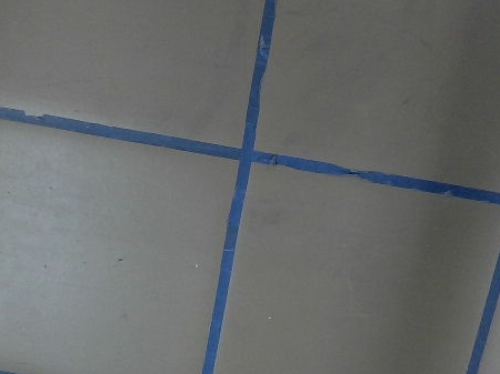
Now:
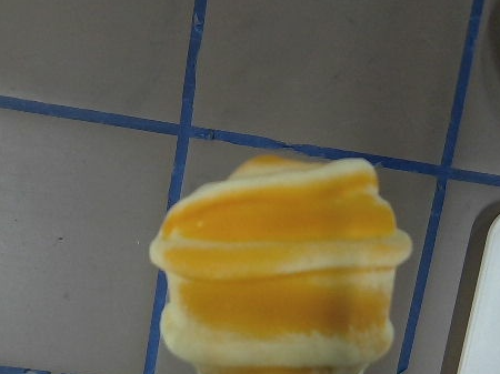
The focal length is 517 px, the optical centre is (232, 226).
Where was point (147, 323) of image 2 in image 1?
[202, 346]
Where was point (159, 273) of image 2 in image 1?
[217, 296]
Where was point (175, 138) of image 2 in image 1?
[236, 162]
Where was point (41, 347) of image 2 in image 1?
[99, 365]
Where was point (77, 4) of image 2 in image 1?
[142, 27]
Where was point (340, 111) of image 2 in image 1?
[409, 137]
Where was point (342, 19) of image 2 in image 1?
[415, 41]
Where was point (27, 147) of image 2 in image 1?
[90, 169]
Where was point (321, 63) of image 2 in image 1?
[391, 88]
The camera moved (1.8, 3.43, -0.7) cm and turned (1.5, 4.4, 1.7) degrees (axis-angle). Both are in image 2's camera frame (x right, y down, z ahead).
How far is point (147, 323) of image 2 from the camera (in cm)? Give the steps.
Match in image 1: (202, 346)
Lens distortion: small
Without the rotation = (202, 346) rotated by (-1.5, -4.4, -1.7) degrees = (165, 363)
Shift in y = 363 - 323 = 40 px
Pixels from centre = 363 - 226 = 137 px
Depth = (focal length × move down - pixels from centre × move ahead) / shift = (517 × 3.43 - 137 × (-0.7)) / 40 = (1773.31 - (-95.9)) / 40 = 1869.21 / 40 = 46.7 cm
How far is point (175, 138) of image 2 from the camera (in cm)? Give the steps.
Match in image 1: (236, 162)
Lens distortion: small
Without the rotation = (236, 162) rotated by (-1.5, -4.4, -1.7) degrees = (195, 176)
Shift in y = 176 - 138 = 38 px
Pixels from centre = 176 - 226 = -50 px
Depth = (focal length × move down - pixels from centre × move ahead) / shift = (517 × 3.43 - (-50) × (-0.7)) / 38 = (1773.31 - 35) / 38 = 1738.31 / 38 = 45.7 cm
